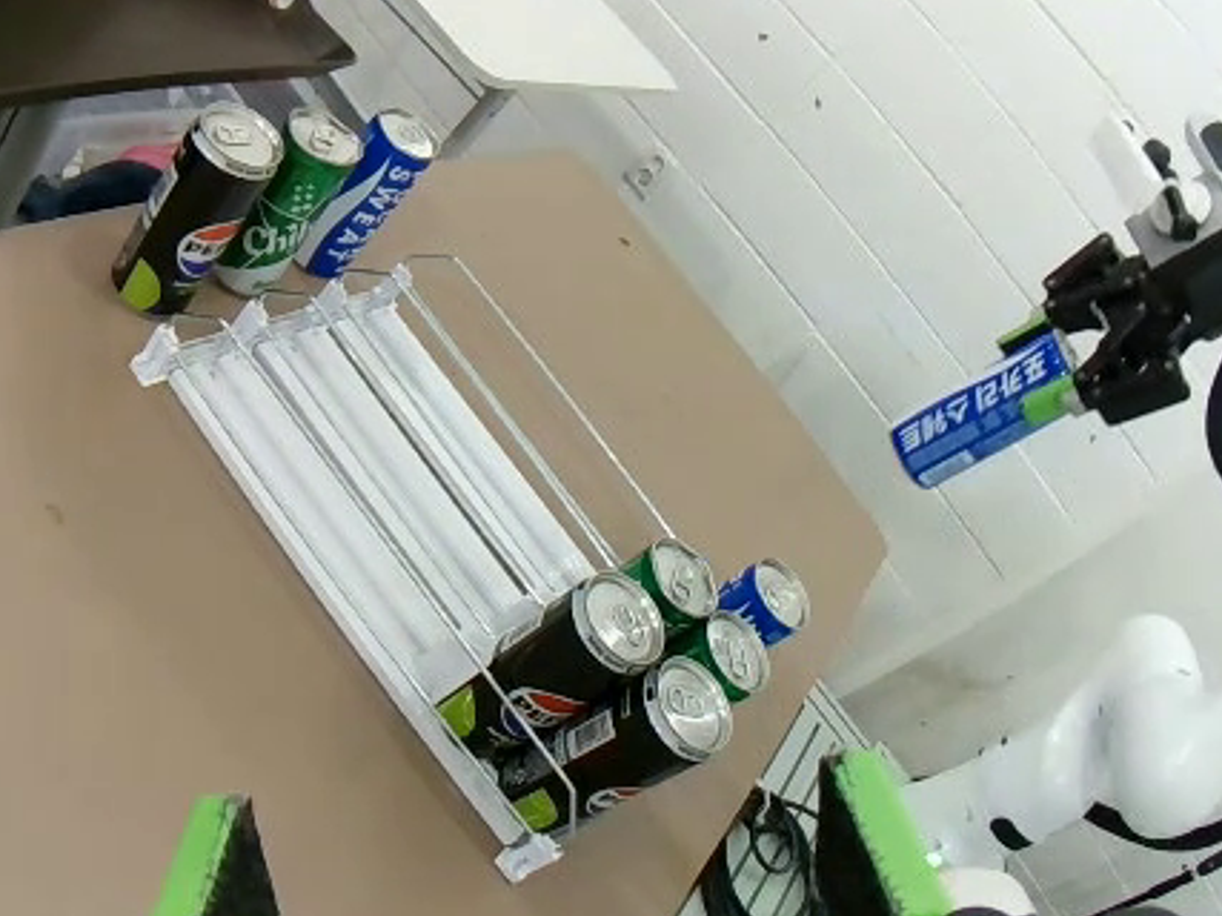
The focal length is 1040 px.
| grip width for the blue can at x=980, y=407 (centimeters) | 4.5 |
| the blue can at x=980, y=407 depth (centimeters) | 61.6 |
